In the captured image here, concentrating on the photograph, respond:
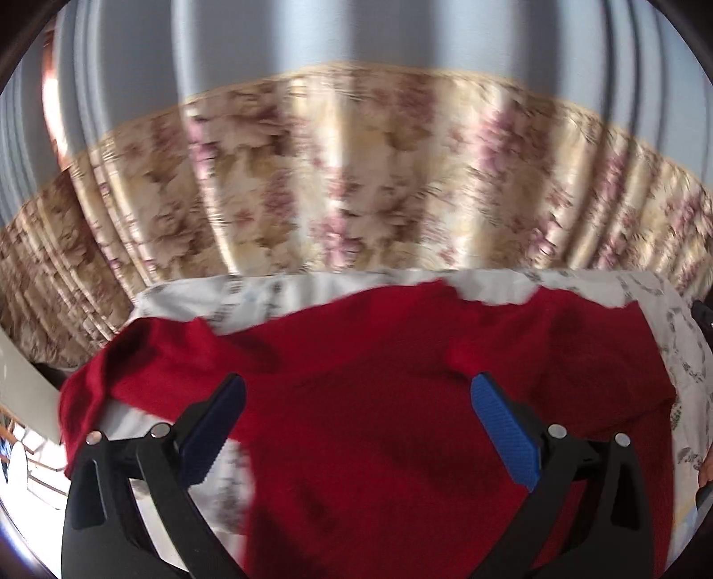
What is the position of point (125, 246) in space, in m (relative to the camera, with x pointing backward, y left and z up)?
(-0.482, 0.562, 0.111)

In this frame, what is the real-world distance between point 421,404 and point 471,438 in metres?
0.04

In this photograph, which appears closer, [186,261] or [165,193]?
[165,193]

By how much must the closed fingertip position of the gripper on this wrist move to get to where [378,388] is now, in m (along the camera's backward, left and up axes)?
(-0.068, -0.016, -0.038)

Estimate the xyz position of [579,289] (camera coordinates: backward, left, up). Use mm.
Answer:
(-294, -313, 4)

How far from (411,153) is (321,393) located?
422mm

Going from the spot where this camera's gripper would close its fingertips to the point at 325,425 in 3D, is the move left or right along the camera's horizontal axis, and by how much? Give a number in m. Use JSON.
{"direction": "left", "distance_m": 0.022}

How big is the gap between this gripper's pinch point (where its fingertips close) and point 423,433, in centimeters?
8.5

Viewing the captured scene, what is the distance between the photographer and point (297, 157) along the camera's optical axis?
44.8 cm

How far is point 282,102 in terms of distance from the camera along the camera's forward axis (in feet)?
1.26

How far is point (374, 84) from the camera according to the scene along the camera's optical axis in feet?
1.01

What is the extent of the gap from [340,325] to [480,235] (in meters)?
0.32

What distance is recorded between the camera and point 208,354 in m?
0.23

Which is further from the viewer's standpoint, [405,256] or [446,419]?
[405,256]

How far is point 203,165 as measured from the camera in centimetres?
38.5

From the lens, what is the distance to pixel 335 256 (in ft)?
1.64

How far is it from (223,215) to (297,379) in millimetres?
387

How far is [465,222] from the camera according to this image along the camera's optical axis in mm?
449

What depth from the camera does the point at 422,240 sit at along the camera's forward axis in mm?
560

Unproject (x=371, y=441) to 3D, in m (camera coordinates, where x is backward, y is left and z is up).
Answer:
(-0.166, -0.010, -0.100)

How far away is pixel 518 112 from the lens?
295 mm

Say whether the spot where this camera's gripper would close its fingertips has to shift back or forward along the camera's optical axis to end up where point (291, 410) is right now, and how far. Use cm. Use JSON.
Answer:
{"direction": "forward", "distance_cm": 5.1}

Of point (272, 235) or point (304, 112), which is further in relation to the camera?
point (272, 235)

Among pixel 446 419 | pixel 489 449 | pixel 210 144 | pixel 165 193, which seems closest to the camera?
pixel 489 449

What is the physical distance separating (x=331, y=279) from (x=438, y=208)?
0.28 m

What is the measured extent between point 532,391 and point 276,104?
54.1 centimetres

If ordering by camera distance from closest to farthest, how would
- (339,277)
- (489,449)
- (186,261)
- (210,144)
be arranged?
1. (489,449)
2. (339,277)
3. (210,144)
4. (186,261)
